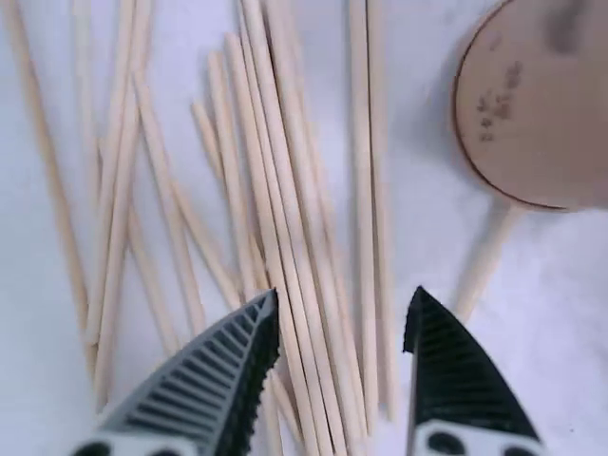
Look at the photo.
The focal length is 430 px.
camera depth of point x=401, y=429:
201 mm
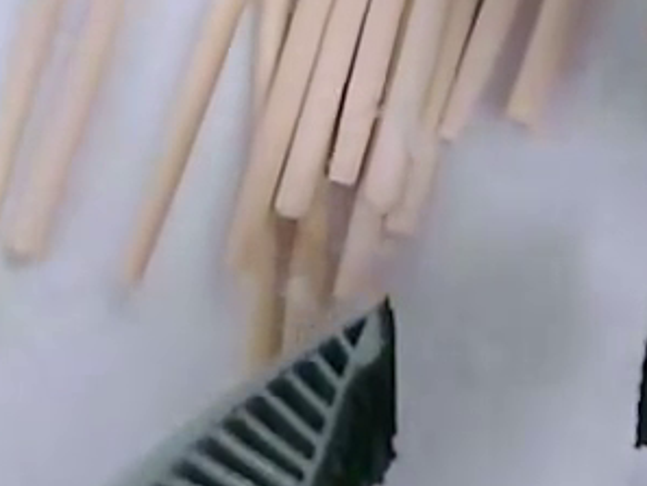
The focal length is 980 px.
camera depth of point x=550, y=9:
159 mm
